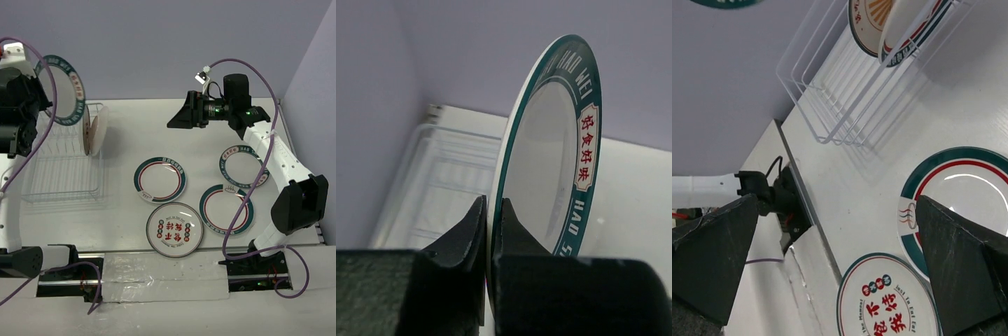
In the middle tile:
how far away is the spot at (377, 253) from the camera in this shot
0.034m
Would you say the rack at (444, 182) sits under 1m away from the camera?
Yes
